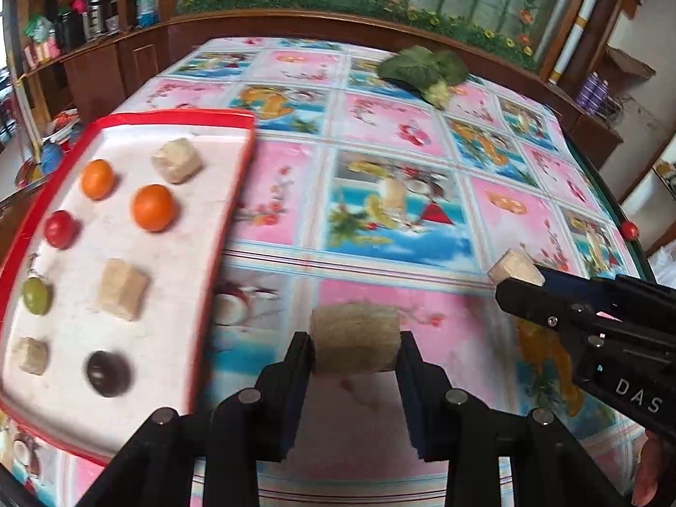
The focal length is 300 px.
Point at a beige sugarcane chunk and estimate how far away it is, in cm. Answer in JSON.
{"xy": [354, 336], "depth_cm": 10.2}
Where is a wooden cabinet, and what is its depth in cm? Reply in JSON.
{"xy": [307, 29], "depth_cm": 90.1}
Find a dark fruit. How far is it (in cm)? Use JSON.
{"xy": [108, 373], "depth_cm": 10.9}
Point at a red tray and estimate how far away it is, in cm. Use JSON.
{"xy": [240, 163], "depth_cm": 20.2}
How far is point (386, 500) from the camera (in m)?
0.120
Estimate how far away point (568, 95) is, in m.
1.033
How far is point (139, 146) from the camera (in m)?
0.229
